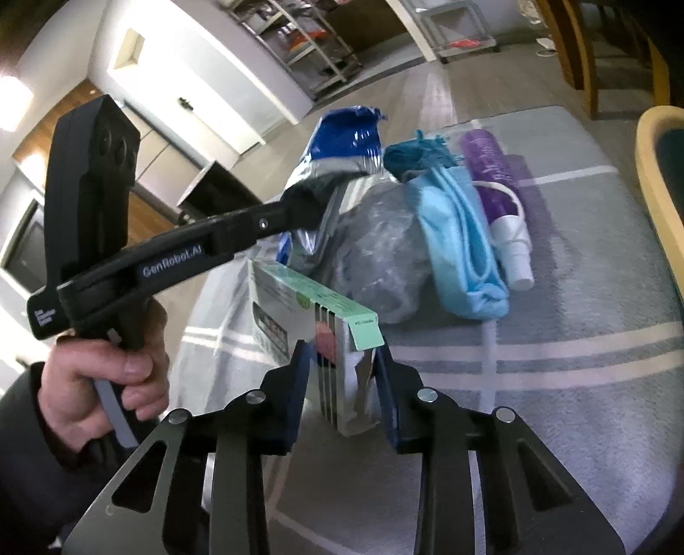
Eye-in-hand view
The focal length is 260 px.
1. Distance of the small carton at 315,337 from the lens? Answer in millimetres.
Roughly 116 mm from the viewpoint.
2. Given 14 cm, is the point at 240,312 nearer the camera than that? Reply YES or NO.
NO
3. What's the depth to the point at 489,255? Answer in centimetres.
Depth: 10.7 cm.
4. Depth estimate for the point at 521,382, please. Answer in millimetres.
About 100 mm from the camera.
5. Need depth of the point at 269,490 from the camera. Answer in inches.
It's about 5.5 in away.
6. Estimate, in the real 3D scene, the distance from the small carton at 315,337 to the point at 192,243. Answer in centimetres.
Roughly 6.6 cm.
